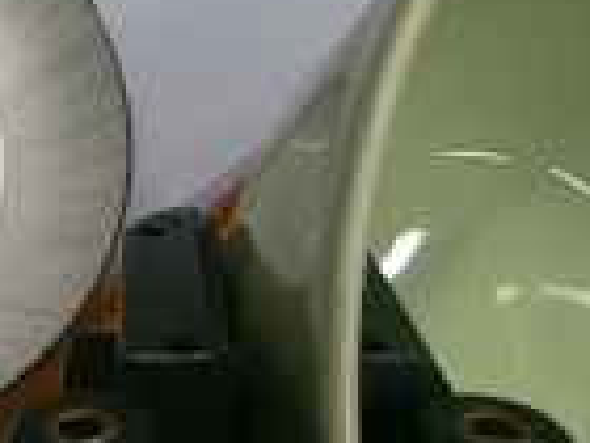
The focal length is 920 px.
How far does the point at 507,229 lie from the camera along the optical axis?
17.4 cm

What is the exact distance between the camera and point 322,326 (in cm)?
7.4

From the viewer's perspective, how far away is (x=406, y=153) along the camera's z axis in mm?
159

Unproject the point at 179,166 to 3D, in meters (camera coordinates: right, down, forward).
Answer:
(-0.036, -0.017, 0.280)

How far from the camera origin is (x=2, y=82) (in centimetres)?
25.4

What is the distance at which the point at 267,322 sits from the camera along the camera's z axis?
8.4cm

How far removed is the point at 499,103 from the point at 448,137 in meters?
0.010

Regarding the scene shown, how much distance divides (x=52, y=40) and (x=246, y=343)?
0.190 meters

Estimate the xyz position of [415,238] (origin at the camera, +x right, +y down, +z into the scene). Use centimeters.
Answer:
(2.0, 0.3, 16.5)

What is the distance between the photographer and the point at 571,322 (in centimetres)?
17.5

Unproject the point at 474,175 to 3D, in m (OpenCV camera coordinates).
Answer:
(0.031, -0.008, 0.171)

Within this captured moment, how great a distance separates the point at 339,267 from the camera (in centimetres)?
7.4

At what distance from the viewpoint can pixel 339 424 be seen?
0.072m

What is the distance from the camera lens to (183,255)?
96 mm
